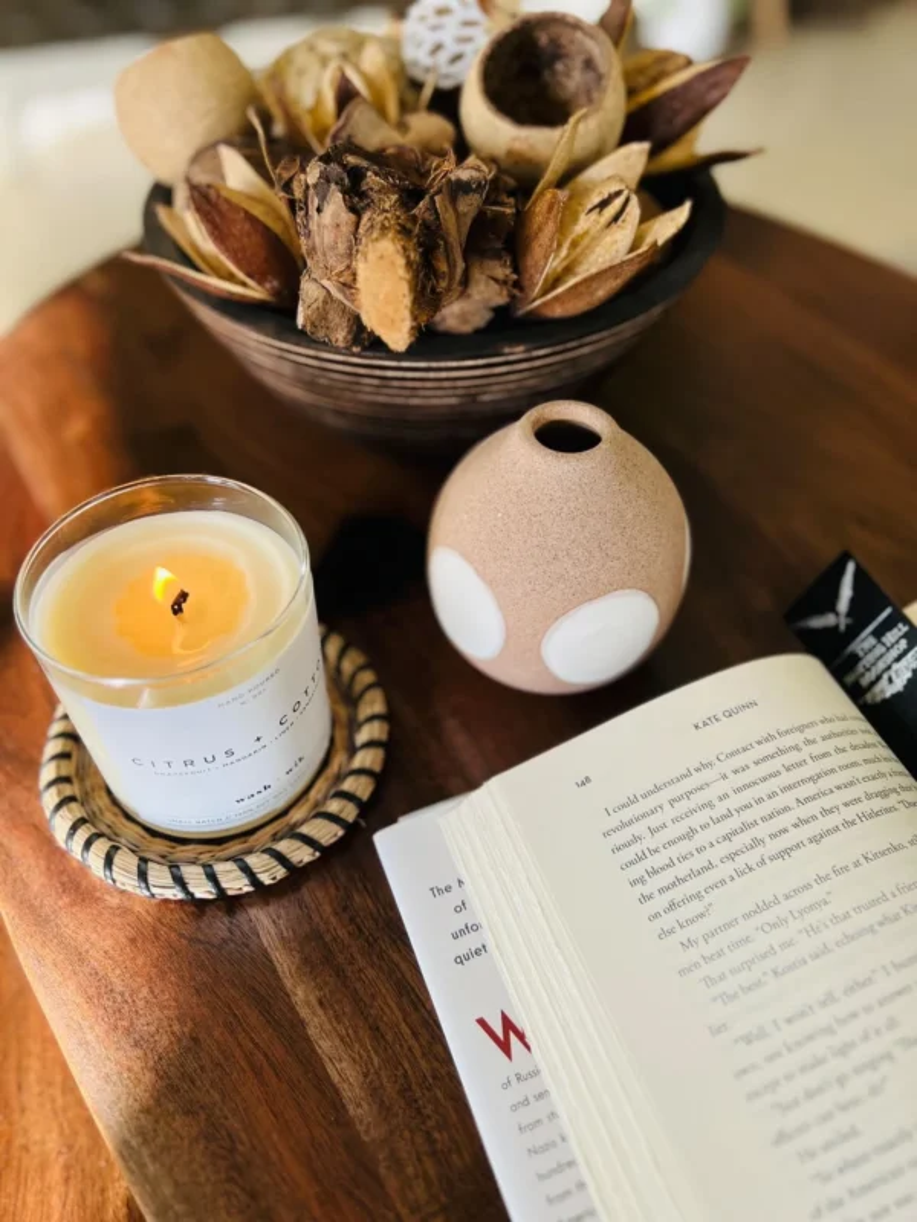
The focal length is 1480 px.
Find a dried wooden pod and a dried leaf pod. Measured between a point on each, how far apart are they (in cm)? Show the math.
Dried wooden pod: at (543, 95), depth: about 59.7 cm
Dried leaf pod: at (578, 219), depth: about 55.7 cm
Difference in the image plane: about 6.2 cm
Depth difference = 59.7 - 55.7 = 4.0 cm
Straight-line distance = sqrt(difference in the image plane^2 + depth difference^2) = sqrt(6.2^2 + 4.0^2) = 7.4 cm
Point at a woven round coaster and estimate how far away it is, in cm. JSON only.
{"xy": [237, 850], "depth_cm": 54.9}
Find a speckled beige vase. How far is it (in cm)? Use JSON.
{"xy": [557, 550], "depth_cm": 52.3}
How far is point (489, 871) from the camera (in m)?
0.51
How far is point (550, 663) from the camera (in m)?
0.56
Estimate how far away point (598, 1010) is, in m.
0.47
